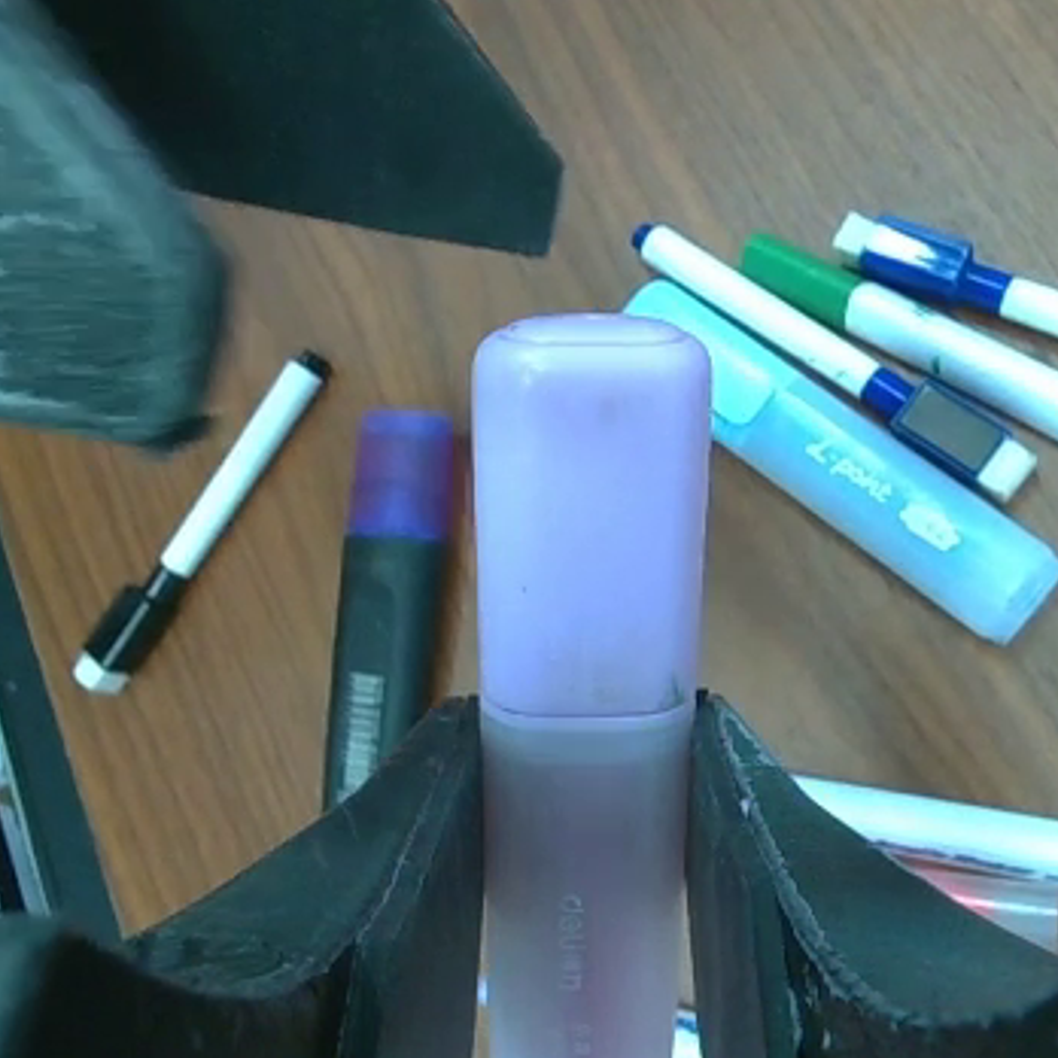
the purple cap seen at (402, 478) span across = 0.024 m
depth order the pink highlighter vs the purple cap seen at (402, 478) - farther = The purple cap
